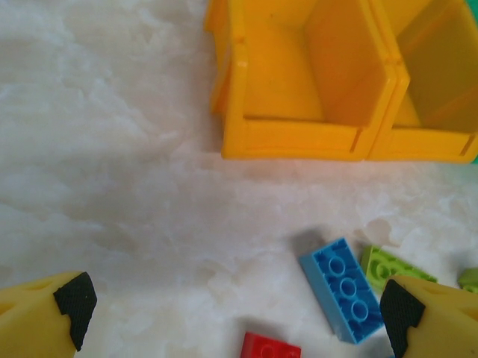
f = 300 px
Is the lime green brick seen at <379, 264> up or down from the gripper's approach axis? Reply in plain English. In the end effector's frame, the vertical direction toward the lime green brick seen at <379, 264> is down.
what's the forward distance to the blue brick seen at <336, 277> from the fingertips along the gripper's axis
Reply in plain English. Ignoring sideways offset, the blue brick seen at <336, 277> is ahead of the fingertips along the tool axis by 8.7 cm.
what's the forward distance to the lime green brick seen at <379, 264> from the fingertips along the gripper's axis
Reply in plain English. Ignoring sideways offset, the lime green brick seen at <379, 264> is ahead of the fingertips along the tool axis by 10.6 cm.
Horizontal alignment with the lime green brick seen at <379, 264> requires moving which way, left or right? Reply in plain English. In the photo, the lime green brick seen at <379, 264> is found to the right of the gripper.
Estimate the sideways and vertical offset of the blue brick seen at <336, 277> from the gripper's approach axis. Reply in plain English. The in-plane displacement from the gripper axis to the blue brick seen at <336, 277> amounts to 7.1 cm right and 8.0 cm down.
